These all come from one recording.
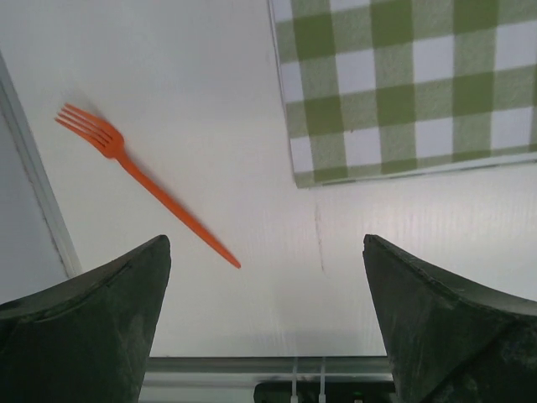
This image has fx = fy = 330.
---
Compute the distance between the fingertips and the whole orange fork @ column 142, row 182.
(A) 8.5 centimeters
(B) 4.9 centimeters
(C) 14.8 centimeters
C
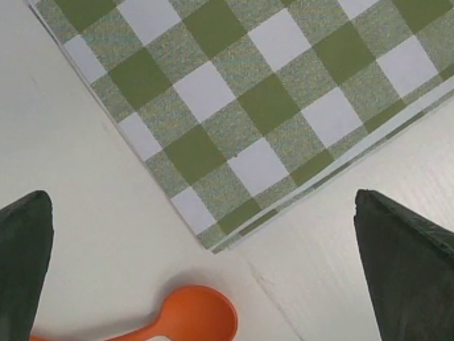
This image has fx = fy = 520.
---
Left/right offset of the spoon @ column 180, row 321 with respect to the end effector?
1.4 centimeters to the left
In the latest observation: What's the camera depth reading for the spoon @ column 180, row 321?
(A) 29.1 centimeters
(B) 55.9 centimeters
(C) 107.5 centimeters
A
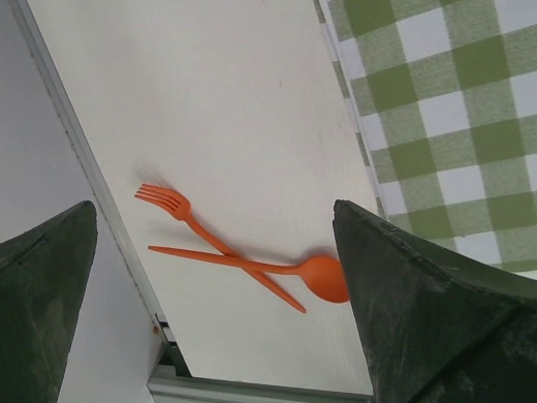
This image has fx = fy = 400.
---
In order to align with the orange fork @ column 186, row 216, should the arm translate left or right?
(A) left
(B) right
A
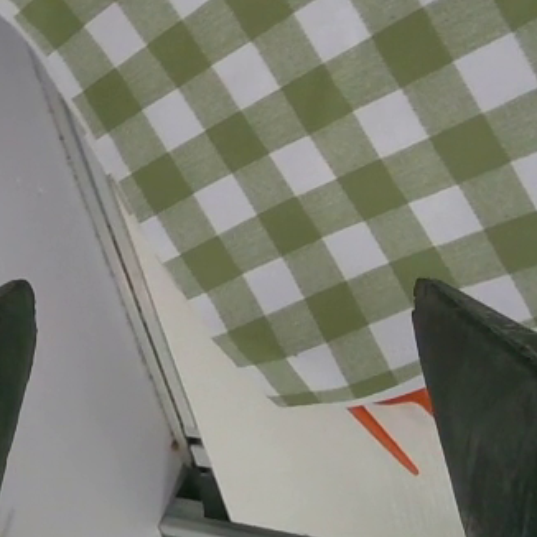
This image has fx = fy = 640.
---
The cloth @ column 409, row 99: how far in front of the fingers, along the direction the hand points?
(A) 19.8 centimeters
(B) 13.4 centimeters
B
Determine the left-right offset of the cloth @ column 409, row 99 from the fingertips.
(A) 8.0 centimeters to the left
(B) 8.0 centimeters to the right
B
